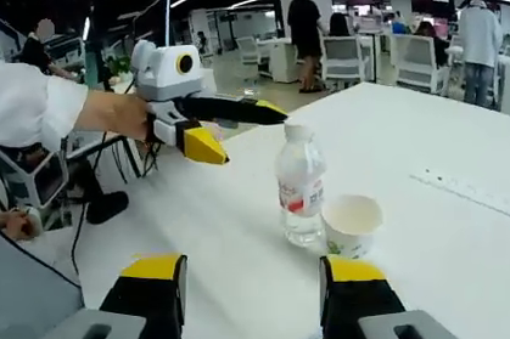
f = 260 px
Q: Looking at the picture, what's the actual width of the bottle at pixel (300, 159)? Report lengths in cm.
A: I'd say 5.1cm.
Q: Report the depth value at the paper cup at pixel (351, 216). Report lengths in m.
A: Roughly 0.267m.
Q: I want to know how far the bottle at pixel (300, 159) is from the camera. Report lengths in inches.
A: Depth: 11.2in.
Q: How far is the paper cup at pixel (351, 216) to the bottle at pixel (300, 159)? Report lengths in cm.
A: Around 8.9cm.
